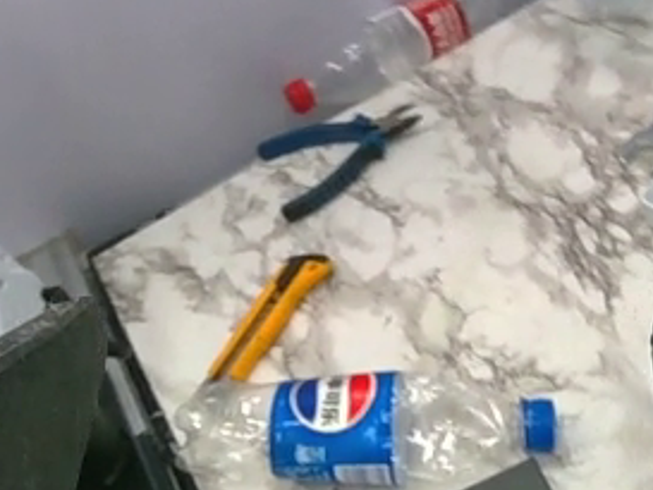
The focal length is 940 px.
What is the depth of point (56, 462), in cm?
12.9
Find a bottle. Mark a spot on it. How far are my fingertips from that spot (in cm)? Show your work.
Where the fingertips would meet: at (374, 319), depth ≈ 14.9 cm
Bottle: at (374, 429), depth ≈ 54.6 cm
Forward = object depth - fingertip depth = 54.6 - 14.9 = 39.7 cm
Right of the fingertips ≈ -1.6 cm
Down from the fingertips ≈ 11.6 cm
Distance = sqrt(forward^2 + right^2 + down^2) = sqrt(39.7^2 + (-1.6)^2 + 11.6^2) = 41.4 cm
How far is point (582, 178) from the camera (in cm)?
72.3
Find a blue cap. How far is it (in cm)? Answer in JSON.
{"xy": [539, 417], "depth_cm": 53.8}
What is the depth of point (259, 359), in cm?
67.3
